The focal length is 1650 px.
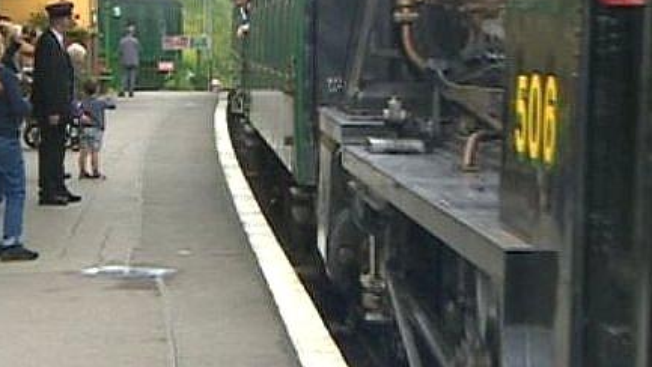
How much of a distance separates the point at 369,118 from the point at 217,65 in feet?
142

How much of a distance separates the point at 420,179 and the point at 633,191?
9.68ft

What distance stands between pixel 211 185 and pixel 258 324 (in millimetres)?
8082

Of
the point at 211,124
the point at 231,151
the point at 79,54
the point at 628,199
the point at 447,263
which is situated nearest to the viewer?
the point at 628,199

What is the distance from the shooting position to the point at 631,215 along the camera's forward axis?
11.0 feet

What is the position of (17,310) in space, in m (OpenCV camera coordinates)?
(-1.77, 0.73, 9.51)

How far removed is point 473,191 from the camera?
5773mm

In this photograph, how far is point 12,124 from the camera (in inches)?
429

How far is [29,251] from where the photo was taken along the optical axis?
11529mm

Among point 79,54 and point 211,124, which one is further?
point 211,124

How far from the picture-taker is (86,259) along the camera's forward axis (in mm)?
11522

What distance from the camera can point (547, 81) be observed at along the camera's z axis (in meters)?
3.84

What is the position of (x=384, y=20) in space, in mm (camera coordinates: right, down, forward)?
(365, -1016, 10221)

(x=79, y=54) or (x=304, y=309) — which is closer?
(x=304, y=309)

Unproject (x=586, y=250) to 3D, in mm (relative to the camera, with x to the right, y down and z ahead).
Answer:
(559, 144, 3526)

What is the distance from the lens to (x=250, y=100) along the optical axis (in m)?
18.6

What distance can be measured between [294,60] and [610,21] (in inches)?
326

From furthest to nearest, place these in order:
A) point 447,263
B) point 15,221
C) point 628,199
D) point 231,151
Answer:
point 231,151, point 15,221, point 447,263, point 628,199

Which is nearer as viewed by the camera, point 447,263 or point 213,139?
point 447,263

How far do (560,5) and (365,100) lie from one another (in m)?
6.36

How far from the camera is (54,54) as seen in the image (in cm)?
1279

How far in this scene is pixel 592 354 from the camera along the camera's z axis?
3525 mm

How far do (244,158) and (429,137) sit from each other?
13594mm
